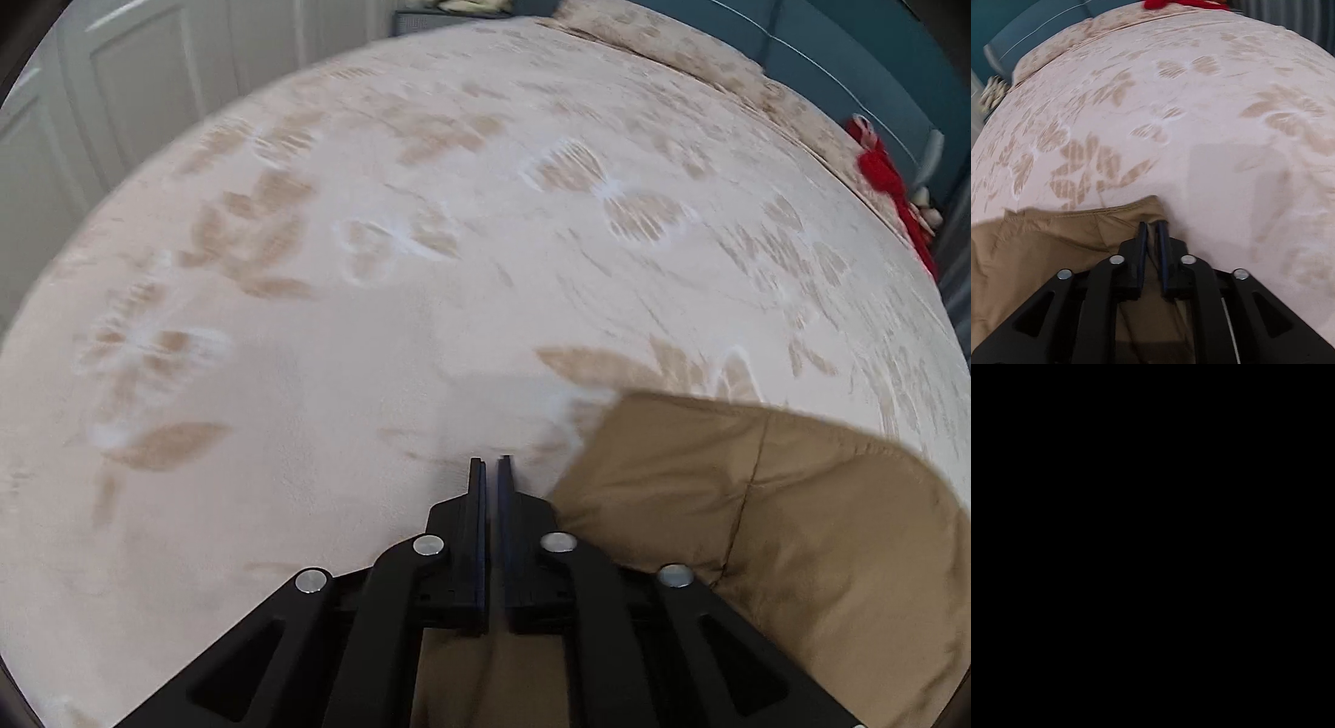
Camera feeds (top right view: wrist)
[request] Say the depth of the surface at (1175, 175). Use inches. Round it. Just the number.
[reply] 6
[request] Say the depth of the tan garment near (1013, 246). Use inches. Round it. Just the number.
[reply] 6
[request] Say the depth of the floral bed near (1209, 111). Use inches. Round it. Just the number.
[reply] 7
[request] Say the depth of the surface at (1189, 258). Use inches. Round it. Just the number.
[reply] 3
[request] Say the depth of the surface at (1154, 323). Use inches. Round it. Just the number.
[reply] 3
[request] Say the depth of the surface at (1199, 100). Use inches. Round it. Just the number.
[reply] 7
